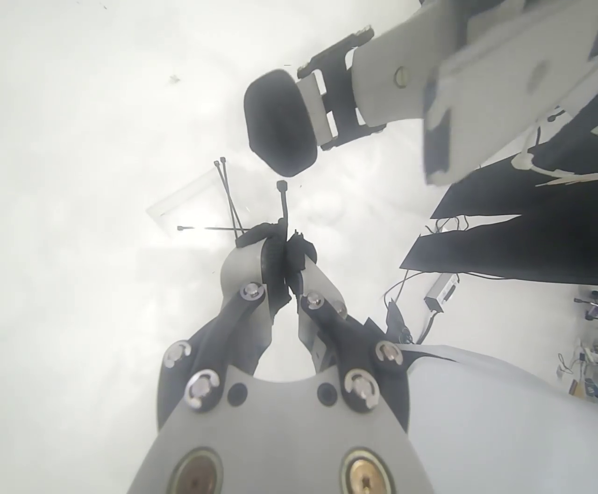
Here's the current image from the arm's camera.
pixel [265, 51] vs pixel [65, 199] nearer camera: pixel [65, 199]
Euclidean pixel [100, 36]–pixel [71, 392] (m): 0.351
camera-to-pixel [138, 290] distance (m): 0.220
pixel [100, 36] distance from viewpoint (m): 0.211
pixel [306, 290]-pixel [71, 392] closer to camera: pixel [306, 290]
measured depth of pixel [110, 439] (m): 0.207
